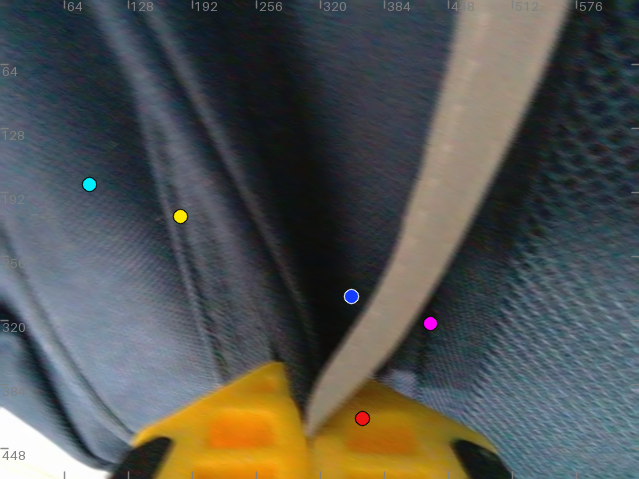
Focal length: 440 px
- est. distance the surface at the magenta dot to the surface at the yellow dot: 55 mm
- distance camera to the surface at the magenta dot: 86 mm
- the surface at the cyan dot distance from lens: 89 mm
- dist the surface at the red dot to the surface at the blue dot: 24 mm
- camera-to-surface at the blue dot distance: 88 mm
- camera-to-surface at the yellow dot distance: 89 mm
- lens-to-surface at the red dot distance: 72 mm
